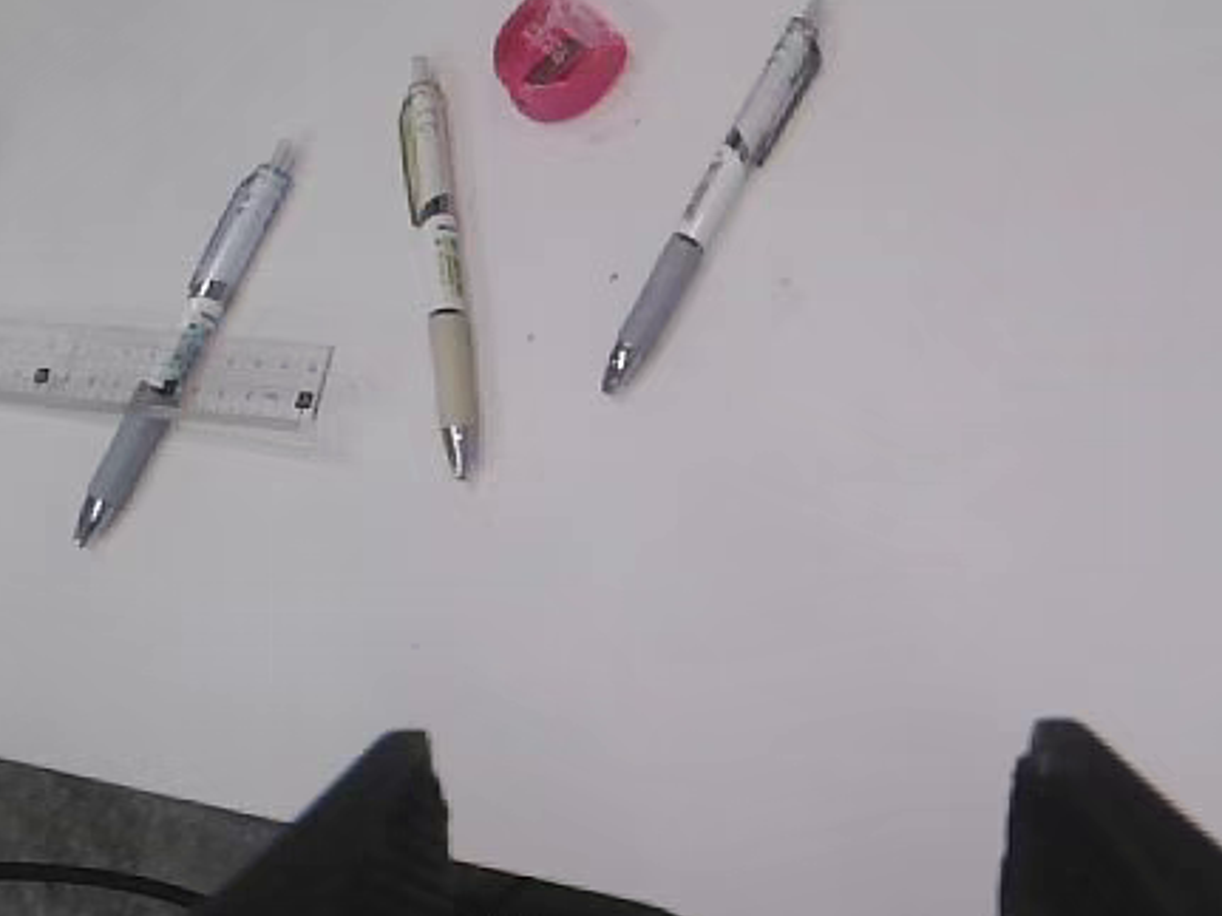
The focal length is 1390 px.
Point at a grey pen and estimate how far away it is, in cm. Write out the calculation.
Pixel: (154, 401)
Endpoints: (83, 547), (284, 143)
Span in the image = √((284 - 83)² + (547 - 143)²) = 451 px
Real span ≈ 15.1 cm
Distance = focal length × real span / span in the image = 1390 × 15.1 / 451 = 46.5 cm
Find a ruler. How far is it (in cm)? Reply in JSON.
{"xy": [262, 384], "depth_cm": 44.1}
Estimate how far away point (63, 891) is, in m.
1.23
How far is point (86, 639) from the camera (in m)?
0.45
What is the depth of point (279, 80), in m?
0.49
